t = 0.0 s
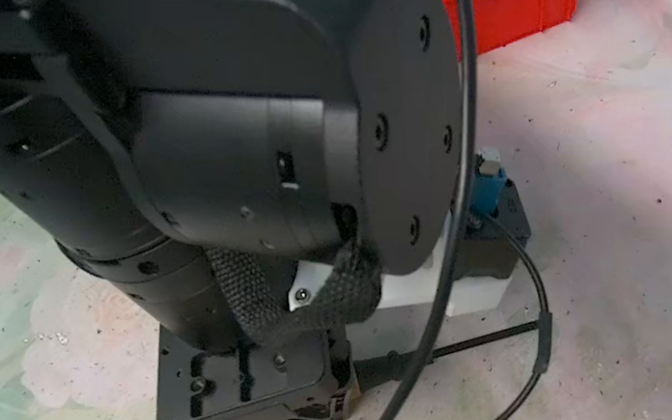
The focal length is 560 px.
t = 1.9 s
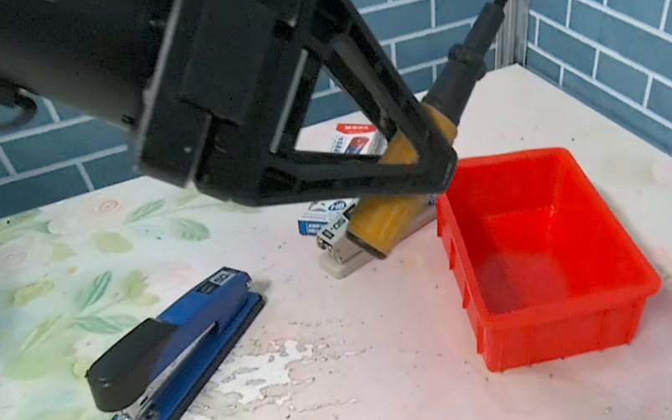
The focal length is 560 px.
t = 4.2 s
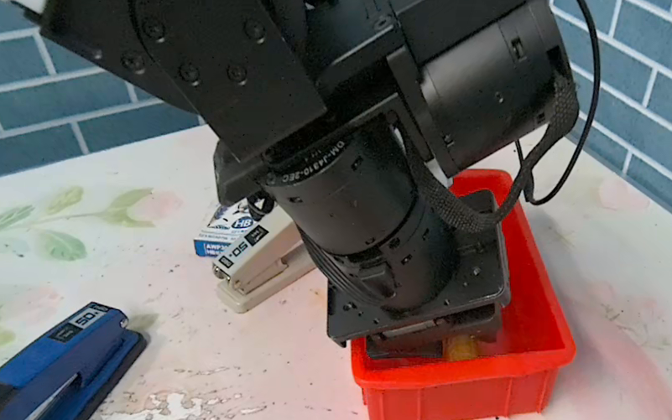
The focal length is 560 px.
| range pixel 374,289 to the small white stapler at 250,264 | 18.3 centimeters |
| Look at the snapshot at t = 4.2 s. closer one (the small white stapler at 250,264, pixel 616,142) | The small white stapler at 250,264 |
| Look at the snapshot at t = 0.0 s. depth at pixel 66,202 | 15.9 centimeters |
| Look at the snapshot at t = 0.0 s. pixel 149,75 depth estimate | 12.7 centimeters |
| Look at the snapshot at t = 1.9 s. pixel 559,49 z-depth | 79.6 centimeters |
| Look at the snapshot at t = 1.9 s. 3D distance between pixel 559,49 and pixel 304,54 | 72.0 centimeters |
